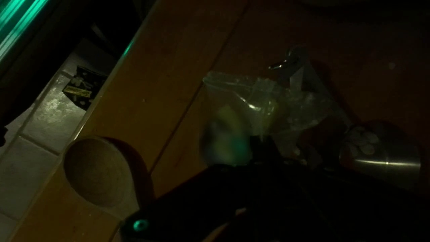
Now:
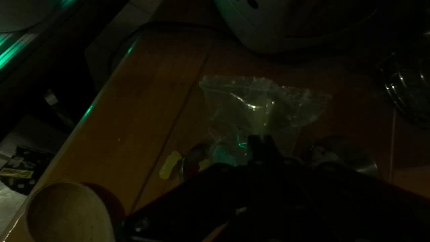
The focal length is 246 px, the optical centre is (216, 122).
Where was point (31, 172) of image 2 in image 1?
[90, 92]
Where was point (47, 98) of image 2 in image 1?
[93, 28]
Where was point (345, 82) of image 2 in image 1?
[419, 47]
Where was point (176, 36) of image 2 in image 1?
out of view
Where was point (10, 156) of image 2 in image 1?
[72, 75]
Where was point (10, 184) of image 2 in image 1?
[74, 100]
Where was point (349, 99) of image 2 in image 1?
[417, 71]
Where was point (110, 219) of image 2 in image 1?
[132, 174]
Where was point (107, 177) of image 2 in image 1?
[131, 135]
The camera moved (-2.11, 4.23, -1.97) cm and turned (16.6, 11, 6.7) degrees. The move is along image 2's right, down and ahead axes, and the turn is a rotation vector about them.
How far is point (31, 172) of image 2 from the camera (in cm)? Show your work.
Same point in image 1: (90, 92)
Lens distortion: small
With the camera's turn undone = (90, 92) rotated by (-16.6, -11, -6.7) degrees = (21, 185)
Disparity in y = 185 - 172 = 13 px
Pixels from centre = 185 - 122 = 63 px
Depth = (focal length · move down - pixels from centre · move ahead) / disparity = (246 · 4.23 - 63 · (-1.97)) / 13 = (1040.58 - (-124.11)) / 13 = 1164.69 / 13 = 89.6 cm
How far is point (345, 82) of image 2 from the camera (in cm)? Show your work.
Same point in image 1: (419, 47)
Lens distortion: small
With the camera's turn undone = (419, 47) rotated by (-16.6, -11, -6.7) degrees = (338, 108)
Disparity in y = 108 - 82 = 26 px
Pixels from centre = 108 - 122 = -14 px
Depth = (focal length · move down - pixels from centre · move ahead) / disparity = (246 · 4.23 - (-14) · (-1.97)) / 26 = (1040.58 - 27.58) / 26 = 1013 / 26 = 39.0 cm
